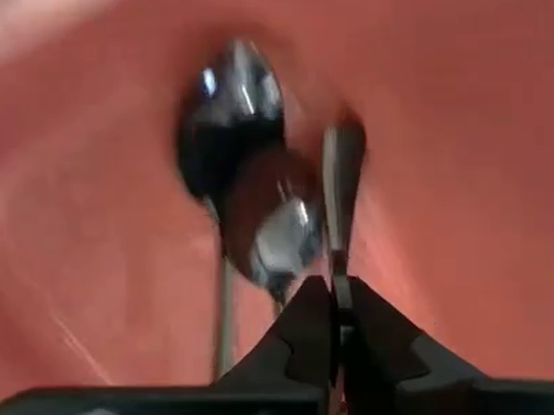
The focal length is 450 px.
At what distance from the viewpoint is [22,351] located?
0.564 feet

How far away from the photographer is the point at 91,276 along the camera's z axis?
0.182 metres

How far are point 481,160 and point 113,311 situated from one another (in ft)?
0.501

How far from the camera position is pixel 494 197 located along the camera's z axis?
0.454 ft

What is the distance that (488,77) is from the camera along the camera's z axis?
11.2 centimetres

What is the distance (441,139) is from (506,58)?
41 mm

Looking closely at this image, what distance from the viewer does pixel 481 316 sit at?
0.184 meters

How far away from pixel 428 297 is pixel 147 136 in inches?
5.81

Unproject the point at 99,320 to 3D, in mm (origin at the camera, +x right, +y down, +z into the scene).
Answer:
(-74, 48, 185)

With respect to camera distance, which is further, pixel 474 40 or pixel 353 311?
pixel 474 40

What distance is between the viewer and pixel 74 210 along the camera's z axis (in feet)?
0.578

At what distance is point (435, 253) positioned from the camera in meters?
0.187

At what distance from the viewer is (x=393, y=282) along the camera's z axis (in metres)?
0.215

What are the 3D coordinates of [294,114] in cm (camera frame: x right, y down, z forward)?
(0.7, -3.8, 18.5)

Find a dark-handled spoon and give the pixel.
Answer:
(338, 179)

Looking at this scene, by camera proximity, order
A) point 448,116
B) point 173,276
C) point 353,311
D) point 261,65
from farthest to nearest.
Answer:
point 173,276, point 261,65, point 448,116, point 353,311

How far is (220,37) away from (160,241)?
84mm

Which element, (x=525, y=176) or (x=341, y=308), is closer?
(x=341, y=308)
